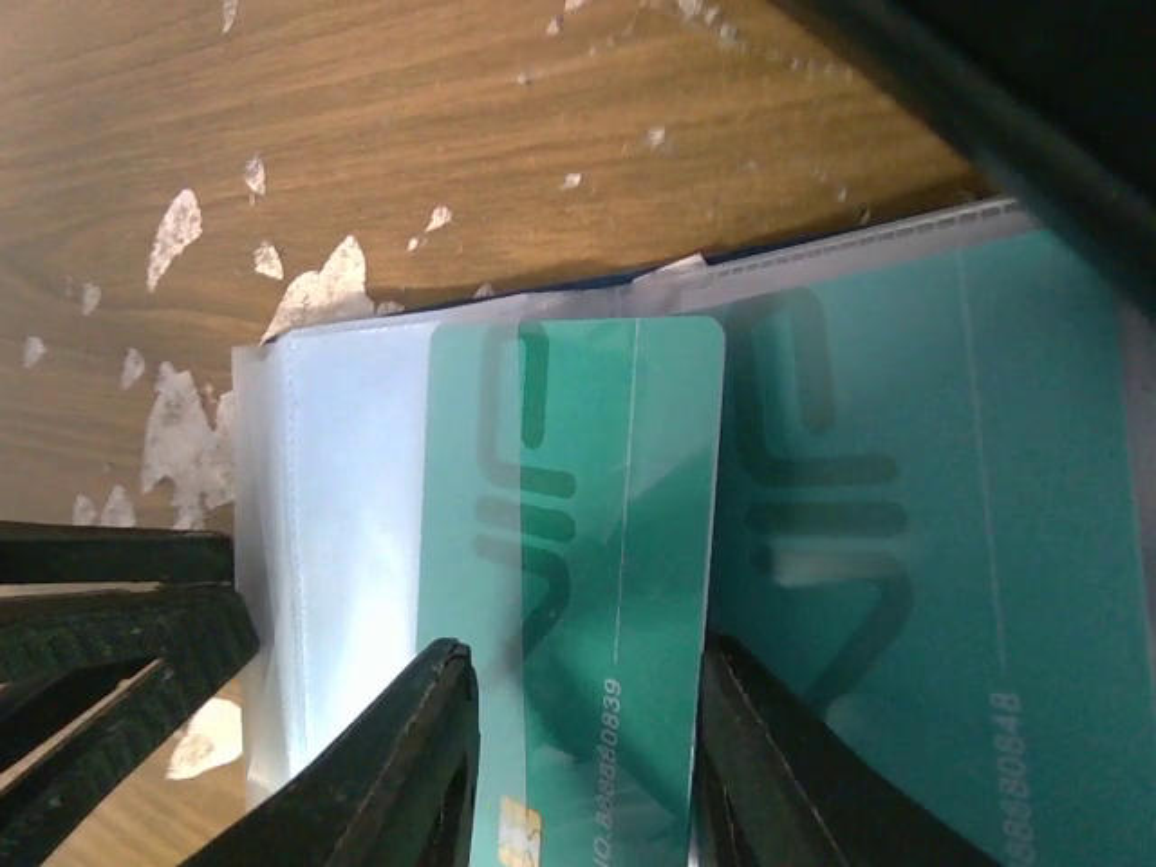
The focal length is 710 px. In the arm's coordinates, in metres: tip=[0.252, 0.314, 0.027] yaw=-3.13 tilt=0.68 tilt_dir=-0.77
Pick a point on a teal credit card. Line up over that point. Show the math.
Teal credit card: at (568, 510)
Spot straight below the gripper: (584, 679)
Gap right in the picture ~ -0.002 m
Gap up in the picture ~ 0.023 m
Picture right, in the arm's axes = (cos(yaw), sin(yaw)) = (cos(-3.13), sin(-3.13)) = (-1.000, -0.012)
Picture up, in the arm's axes = (-sin(yaw), cos(yaw)) = (0.012, -1.000)
Move = gap right * picture right + gap up * picture up = -0.002 * (-1.000, -0.012) + 0.023 * (0.012, -1.000) = (0.002, -0.023) m
New position = tip + move = (0.252, 0.314) + (0.002, -0.023) = (0.254, 0.291) m
Length of the move = sqrt(0.002**2 + (-0.023)**2) = 0.023 m
Lined up before moving (within 0.02 m)? 0.023 >= 0.02, so no
